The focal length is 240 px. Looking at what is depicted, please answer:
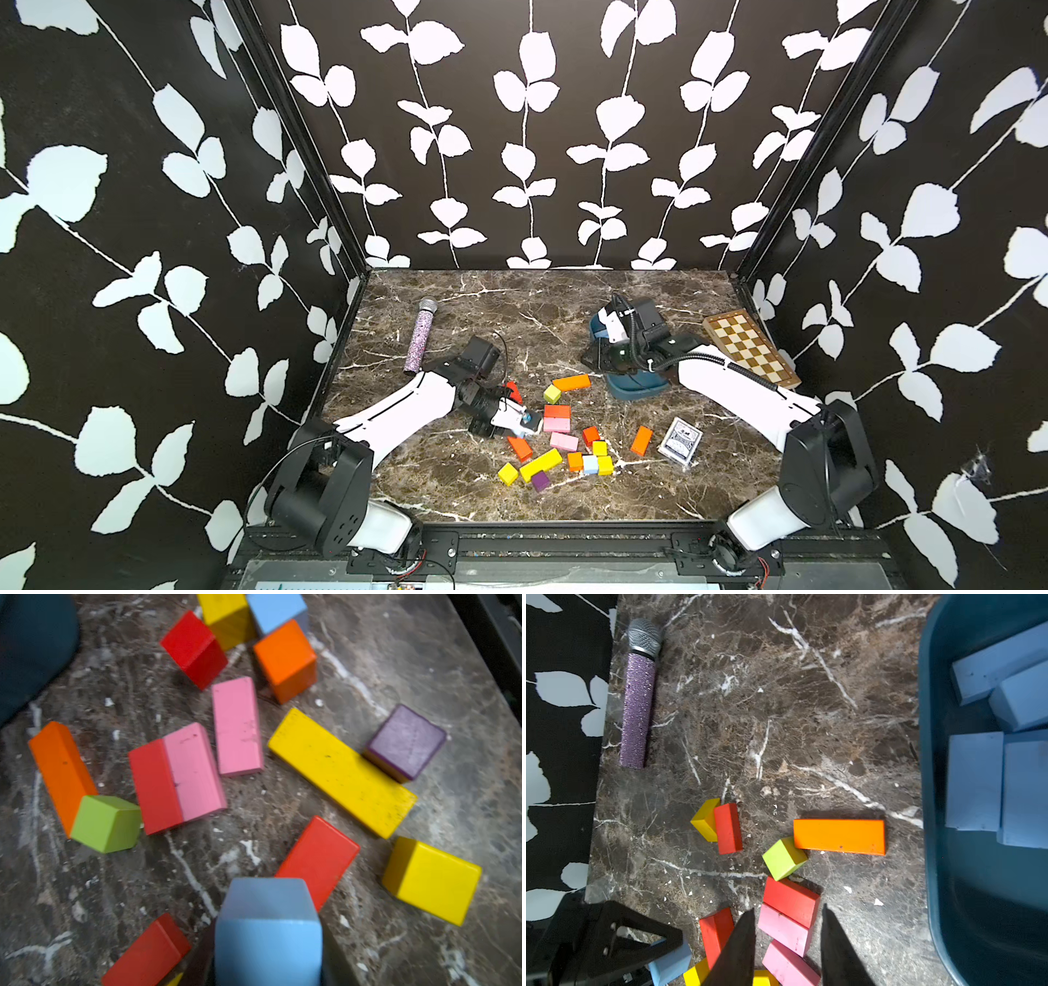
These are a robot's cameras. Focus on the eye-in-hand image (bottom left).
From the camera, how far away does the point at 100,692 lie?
0.211 metres

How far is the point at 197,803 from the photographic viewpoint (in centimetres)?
16.7

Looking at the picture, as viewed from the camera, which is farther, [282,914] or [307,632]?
[307,632]

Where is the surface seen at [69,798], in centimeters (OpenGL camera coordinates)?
(-14.9, -0.7, -19.1)

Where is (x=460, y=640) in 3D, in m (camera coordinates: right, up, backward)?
(0.126, 0.088, -0.153)

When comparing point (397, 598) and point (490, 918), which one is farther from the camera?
point (397, 598)

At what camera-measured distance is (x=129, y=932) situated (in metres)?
0.187

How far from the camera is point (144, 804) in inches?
6.90

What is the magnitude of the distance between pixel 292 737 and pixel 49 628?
0.670 ft

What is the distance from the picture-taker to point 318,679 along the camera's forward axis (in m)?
0.170

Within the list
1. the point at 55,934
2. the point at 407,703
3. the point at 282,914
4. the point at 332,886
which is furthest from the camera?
the point at 55,934

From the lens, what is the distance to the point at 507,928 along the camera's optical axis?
137mm

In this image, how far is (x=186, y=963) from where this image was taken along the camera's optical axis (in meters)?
0.174

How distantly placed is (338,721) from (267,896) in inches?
4.88

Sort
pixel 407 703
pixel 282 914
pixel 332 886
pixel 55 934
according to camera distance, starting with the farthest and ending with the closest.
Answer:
pixel 55 934, pixel 407 703, pixel 332 886, pixel 282 914

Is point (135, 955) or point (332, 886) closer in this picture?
point (332, 886)

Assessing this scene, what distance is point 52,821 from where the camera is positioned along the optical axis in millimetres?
211

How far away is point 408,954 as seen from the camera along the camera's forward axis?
146 millimetres

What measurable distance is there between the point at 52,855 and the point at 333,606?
0.948 feet

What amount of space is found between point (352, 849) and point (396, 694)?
100mm

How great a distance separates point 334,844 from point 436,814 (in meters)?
0.071

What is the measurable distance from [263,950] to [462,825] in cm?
14.4

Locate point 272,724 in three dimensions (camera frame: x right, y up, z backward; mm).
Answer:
(8, 44, -175)
